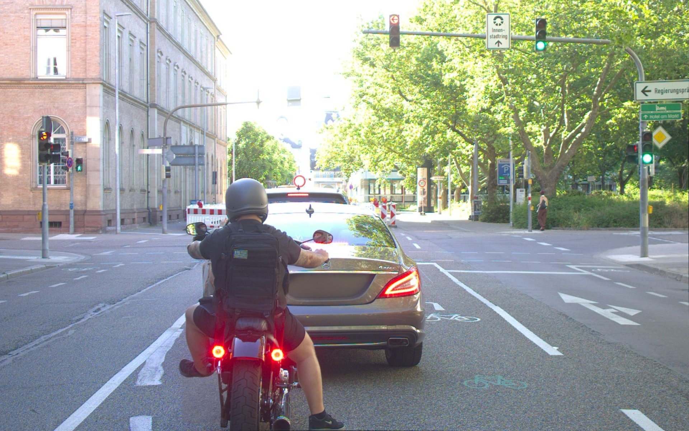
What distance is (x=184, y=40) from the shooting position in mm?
67458

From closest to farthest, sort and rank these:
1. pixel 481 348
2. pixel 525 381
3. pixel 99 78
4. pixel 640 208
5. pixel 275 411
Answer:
1. pixel 275 411
2. pixel 525 381
3. pixel 481 348
4. pixel 99 78
5. pixel 640 208

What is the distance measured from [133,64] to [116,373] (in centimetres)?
4441

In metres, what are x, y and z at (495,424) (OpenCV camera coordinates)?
(1.03, 1.42, 8.25)

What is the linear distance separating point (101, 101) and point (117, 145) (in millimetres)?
2875

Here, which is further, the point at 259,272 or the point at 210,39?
the point at 210,39

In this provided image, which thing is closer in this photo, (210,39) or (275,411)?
(275,411)

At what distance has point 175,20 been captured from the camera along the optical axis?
64432 mm

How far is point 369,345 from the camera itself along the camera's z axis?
9.73 m

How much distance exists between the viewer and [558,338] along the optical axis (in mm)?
13279

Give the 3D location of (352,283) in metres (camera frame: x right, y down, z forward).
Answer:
(0.08, 0.57, 9.72)

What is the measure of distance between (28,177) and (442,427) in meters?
42.4

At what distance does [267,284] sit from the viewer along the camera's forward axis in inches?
280

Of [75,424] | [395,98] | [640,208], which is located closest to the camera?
[75,424]

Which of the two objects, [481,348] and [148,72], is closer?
[481,348]

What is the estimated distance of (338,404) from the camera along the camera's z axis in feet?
29.4

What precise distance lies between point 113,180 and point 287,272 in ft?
140

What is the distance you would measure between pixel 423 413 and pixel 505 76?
47.5 meters

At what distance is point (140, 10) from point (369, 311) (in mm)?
47600

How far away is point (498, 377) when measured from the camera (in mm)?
10397

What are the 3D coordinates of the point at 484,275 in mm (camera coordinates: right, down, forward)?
(2758, 1225, 23727)

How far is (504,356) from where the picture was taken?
11.7 m

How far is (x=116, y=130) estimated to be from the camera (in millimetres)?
50546
